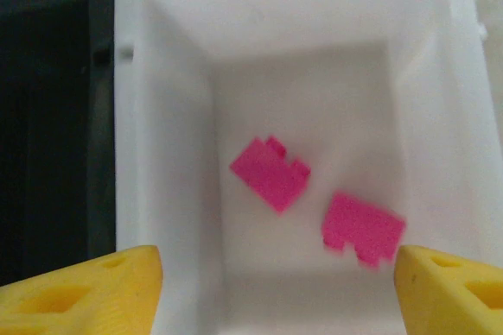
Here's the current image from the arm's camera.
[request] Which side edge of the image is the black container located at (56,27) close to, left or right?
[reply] left
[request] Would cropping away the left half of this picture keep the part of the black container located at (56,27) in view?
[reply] no
